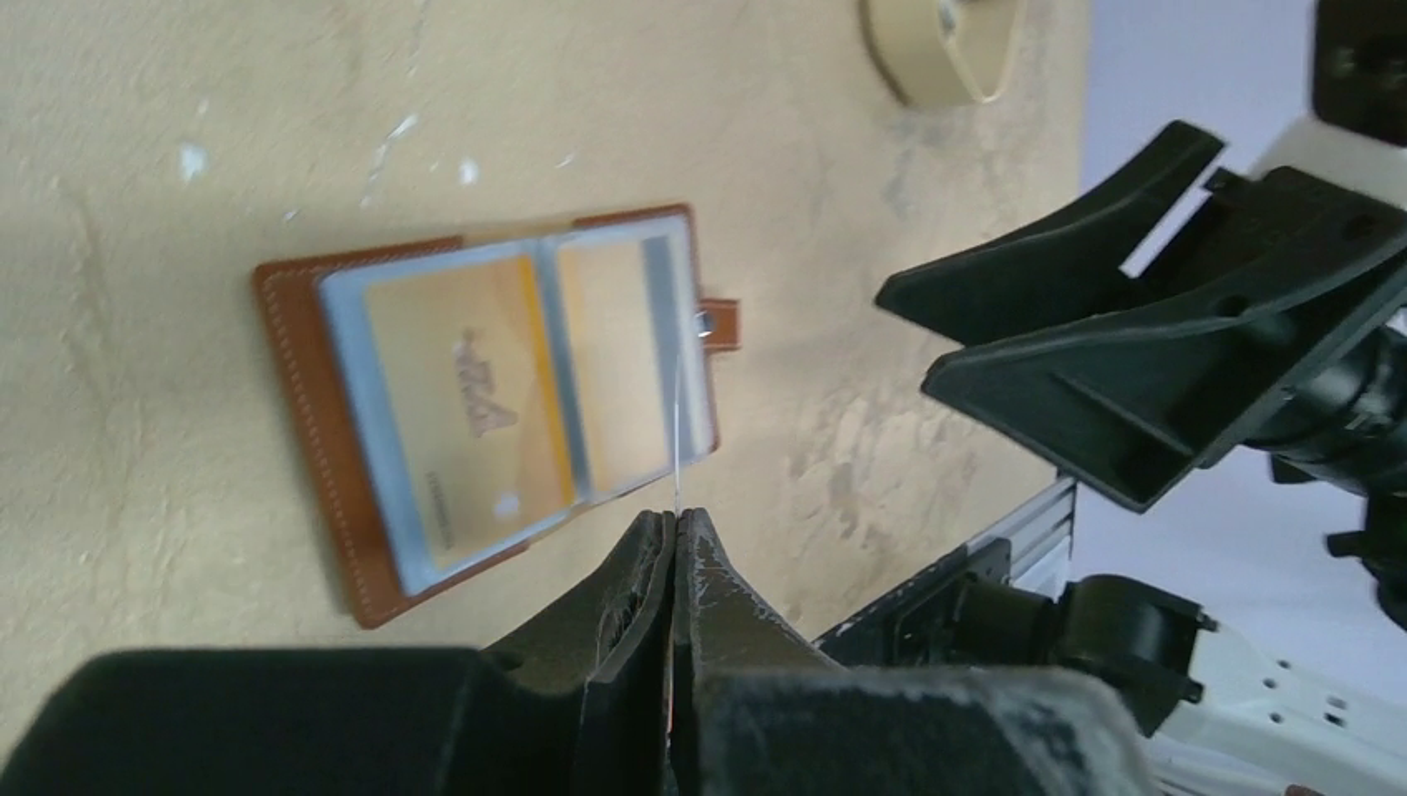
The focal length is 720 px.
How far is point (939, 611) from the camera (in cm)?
49.4
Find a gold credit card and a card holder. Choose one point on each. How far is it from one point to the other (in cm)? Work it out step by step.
Gold credit card: pixel (457, 319), depth ≈ 20.6 cm
Card holder: pixel (286, 281), depth ≈ 17.6 cm
Gap in the image plane ≈ 3.3 cm
Depth gap = 20.6 − 17.6 = 3.0 cm
Distance = √(gap in the image plane² + depth gap²) = √(3.3² + 3.0²) = 4.5 cm
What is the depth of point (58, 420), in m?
0.152
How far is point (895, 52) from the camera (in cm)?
36.5
